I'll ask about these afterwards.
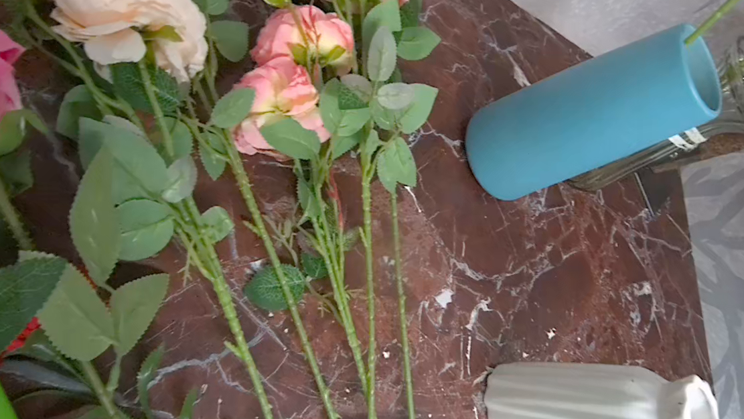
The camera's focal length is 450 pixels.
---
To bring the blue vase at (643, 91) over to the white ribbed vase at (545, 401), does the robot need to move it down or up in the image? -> down
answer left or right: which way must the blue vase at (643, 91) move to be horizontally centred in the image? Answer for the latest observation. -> left
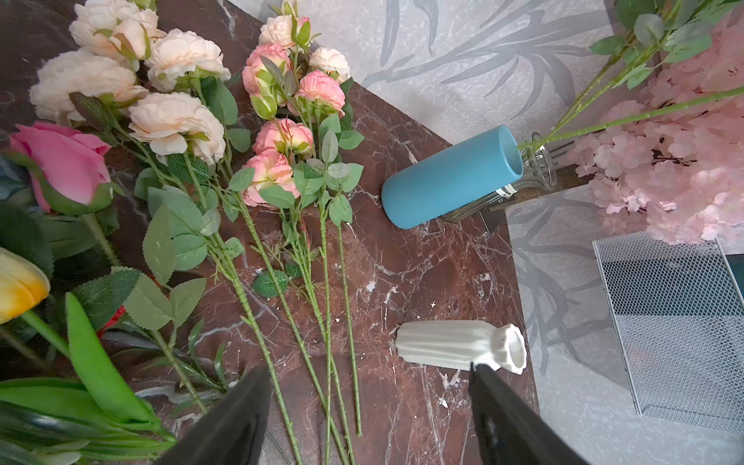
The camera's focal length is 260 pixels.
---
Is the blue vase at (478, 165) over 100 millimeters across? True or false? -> false
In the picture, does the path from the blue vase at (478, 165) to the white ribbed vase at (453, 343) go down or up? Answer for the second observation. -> down
